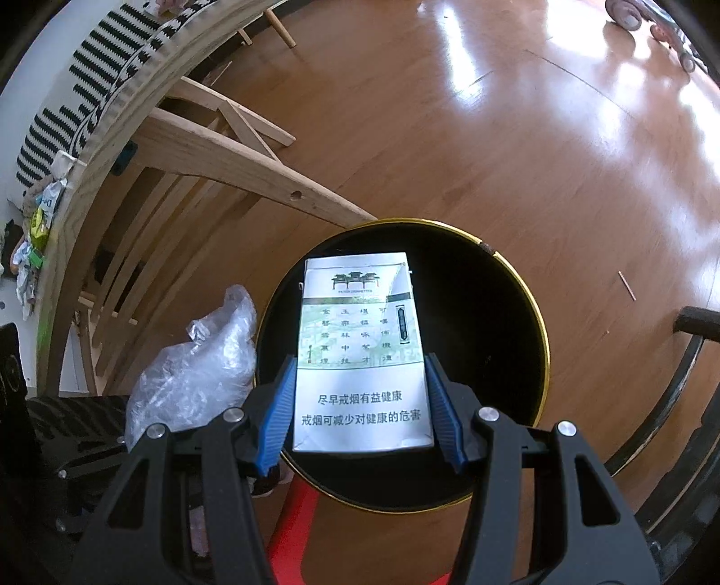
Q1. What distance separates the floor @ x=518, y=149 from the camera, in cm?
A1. About 47.2 cm.

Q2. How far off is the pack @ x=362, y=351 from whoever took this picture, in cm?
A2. About 12.6 cm.

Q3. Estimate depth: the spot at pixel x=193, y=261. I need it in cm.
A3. About 37.6 cm.

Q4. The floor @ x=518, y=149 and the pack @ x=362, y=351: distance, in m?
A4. About 0.596 m.

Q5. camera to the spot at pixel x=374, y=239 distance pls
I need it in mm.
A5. About 231 mm.

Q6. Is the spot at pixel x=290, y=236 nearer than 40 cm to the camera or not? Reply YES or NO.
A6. NO.

